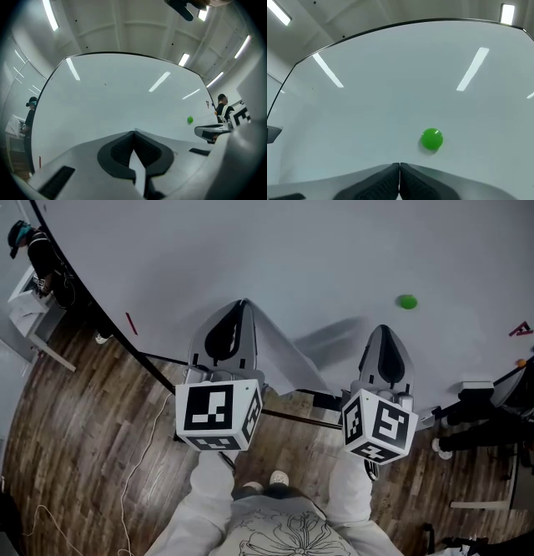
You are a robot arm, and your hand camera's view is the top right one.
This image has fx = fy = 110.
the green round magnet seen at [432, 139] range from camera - 145 mm
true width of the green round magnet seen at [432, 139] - 31 mm
